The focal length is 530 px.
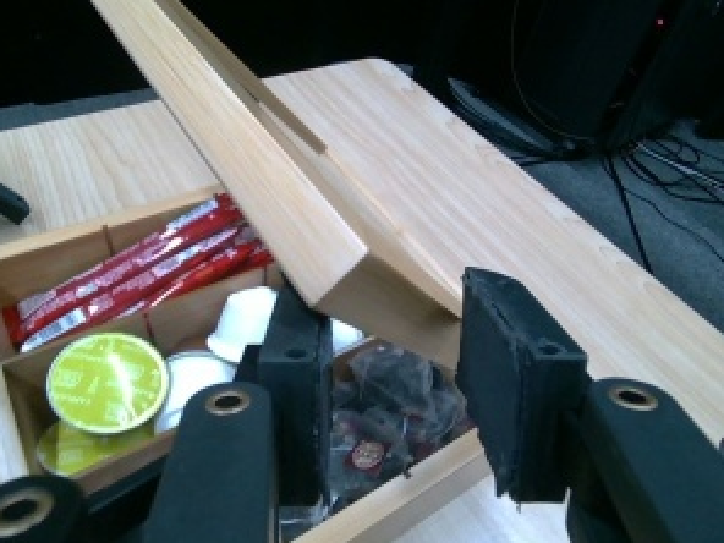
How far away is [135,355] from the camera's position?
262 millimetres

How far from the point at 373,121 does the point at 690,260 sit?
4.236ft

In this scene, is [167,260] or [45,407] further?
[167,260]

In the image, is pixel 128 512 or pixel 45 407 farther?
pixel 45 407

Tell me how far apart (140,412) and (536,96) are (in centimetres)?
160.4

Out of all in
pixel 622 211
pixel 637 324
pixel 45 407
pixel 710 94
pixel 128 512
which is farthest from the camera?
pixel 710 94

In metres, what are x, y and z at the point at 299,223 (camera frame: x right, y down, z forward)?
(-0.010, -0.008, 0.086)

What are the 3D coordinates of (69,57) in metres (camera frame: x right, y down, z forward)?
(-0.738, -0.540, 1.319)

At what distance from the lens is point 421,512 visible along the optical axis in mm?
276

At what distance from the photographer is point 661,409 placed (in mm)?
65

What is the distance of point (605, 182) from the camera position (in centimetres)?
165.9

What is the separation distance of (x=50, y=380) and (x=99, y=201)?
0.221 meters

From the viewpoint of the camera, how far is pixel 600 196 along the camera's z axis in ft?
5.269

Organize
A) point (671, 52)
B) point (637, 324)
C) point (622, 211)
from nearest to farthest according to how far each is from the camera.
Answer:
point (637, 324) → point (671, 52) → point (622, 211)

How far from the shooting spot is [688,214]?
5.290ft

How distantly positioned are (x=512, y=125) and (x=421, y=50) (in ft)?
1.232

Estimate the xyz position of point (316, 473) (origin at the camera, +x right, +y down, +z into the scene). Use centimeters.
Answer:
(-0.7, 2.9, 7.6)

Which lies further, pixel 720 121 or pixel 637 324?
pixel 720 121

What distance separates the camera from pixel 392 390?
0.888 ft

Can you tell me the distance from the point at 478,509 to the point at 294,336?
269 mm

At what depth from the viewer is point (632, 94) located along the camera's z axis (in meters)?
1.533

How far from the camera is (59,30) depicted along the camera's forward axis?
1259 millimetres

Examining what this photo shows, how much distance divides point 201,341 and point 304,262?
239 mm
